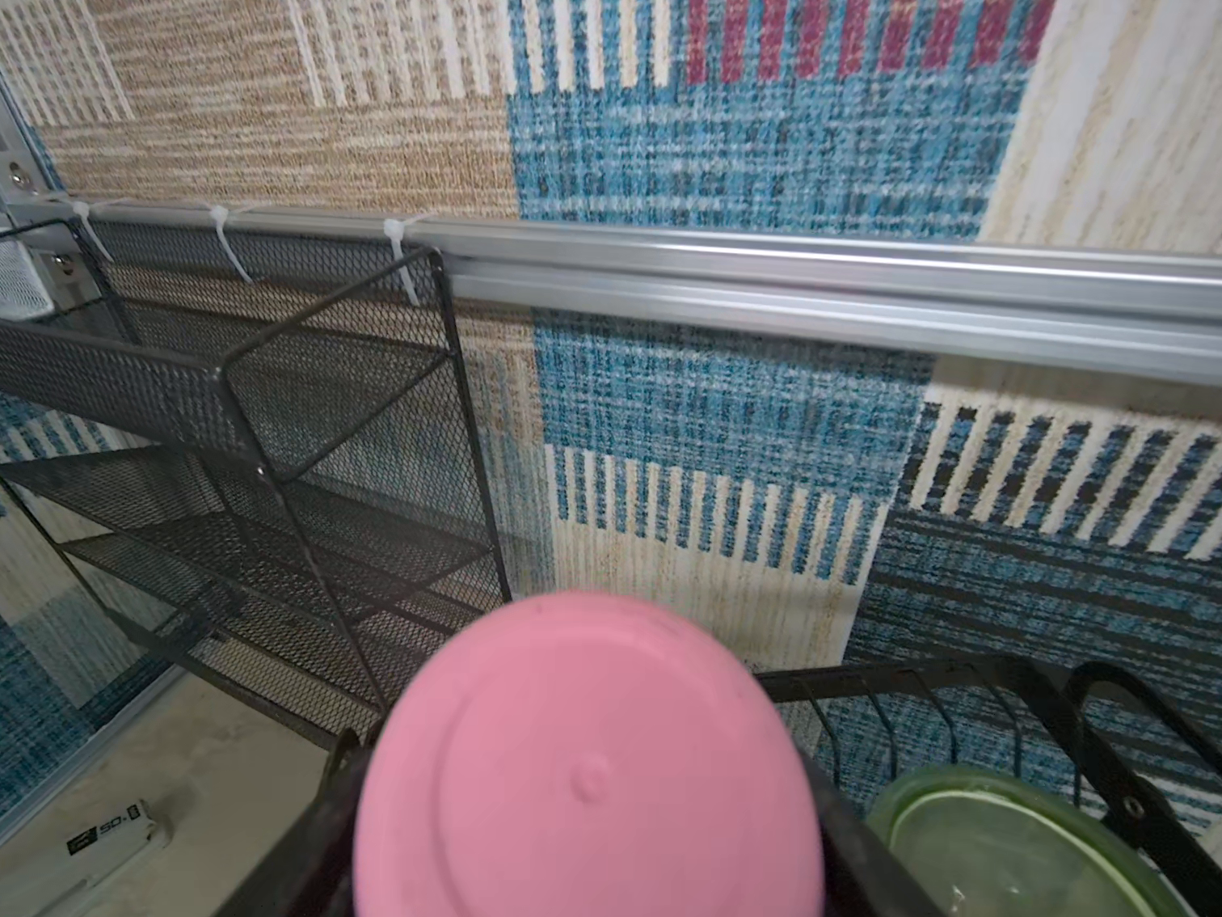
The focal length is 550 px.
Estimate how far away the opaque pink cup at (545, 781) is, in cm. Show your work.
Actual span ≈ 6.0 cm
Opposite edges: (365, 781), (806, 781)
Span in pixels = 806 - 365 = 441 px
Depth = focal length * actual span / span in pixels = 550 * 6.0 / 441 = 7.5 cm
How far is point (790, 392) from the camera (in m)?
0.297
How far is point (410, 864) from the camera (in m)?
0.064
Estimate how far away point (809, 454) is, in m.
0.312
